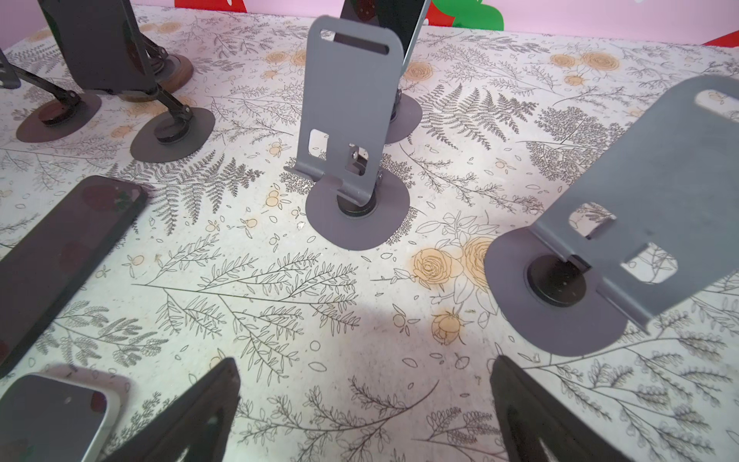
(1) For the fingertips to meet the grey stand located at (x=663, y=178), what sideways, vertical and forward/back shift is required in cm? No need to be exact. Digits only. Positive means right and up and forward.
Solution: 12, 6, 4
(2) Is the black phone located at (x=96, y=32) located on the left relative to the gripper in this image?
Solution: Yes.
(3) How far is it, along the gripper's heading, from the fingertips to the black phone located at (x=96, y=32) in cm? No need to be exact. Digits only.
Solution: 19
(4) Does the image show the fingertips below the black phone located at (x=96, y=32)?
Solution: Yes.
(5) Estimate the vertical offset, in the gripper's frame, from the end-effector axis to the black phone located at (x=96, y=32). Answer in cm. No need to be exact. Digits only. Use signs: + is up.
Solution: 12
